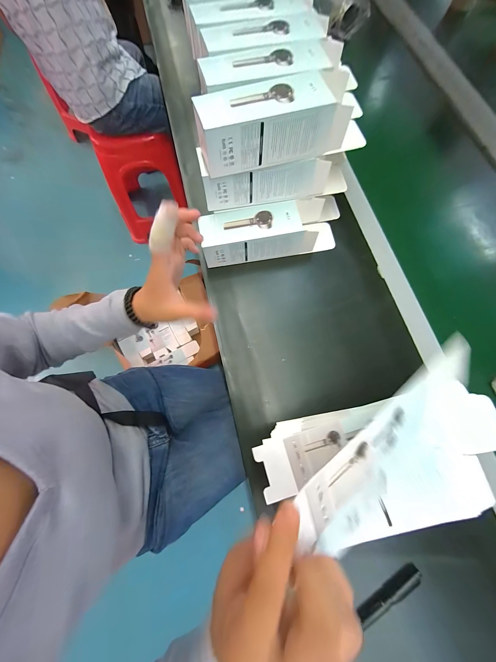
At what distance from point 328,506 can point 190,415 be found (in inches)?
13.95

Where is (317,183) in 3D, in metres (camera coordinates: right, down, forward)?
(0.108, -0.230, 0.355)

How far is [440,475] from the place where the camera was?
10.06 inches

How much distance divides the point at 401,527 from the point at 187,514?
32.7 centimetres

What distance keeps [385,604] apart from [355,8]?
1.162 m

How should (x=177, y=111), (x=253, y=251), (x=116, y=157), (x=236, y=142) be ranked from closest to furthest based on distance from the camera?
(x=236, y=142), (x=253, y=251), (x=177, y=111), (x=116, y=157)

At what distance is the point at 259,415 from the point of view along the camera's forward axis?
33.8 centimetres

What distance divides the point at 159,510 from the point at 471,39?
150.3cm

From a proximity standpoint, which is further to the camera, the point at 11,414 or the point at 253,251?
the point at 253,251

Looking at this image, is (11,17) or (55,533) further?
(11,17)

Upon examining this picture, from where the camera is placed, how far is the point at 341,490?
0.577 feet

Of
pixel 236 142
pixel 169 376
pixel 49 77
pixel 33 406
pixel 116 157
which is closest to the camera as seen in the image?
pixel 33 406

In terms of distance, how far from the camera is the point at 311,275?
15.89 inches

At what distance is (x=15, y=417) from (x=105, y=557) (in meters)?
0.180

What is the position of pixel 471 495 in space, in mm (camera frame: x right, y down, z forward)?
(246, 181, 252)

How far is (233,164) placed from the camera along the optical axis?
29.4cm

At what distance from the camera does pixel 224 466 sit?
0.396m

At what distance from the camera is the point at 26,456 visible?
183 millimetres

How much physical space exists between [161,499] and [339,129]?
24.31 inches

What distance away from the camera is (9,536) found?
6.21 inches

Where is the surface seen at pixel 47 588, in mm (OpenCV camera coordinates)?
(-149, 191, 170)

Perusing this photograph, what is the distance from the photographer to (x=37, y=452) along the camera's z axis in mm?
193

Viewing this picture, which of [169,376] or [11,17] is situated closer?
[169,376]
